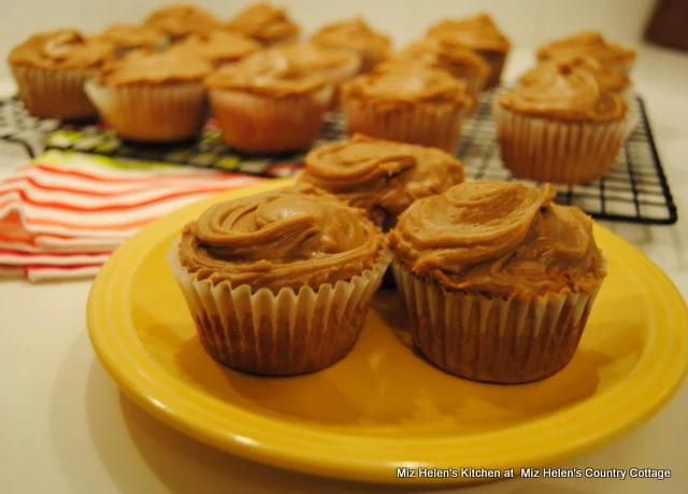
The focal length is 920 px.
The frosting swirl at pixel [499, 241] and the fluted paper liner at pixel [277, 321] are 3.0in apart.
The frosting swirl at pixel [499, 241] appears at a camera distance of 11.6in.
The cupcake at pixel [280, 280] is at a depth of 11.6in.
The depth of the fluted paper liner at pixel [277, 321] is 12.0in.
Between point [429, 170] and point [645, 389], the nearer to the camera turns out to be point [645, 389].
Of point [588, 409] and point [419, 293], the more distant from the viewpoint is point [419, 293].
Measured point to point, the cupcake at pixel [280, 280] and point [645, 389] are 4.6in apart.
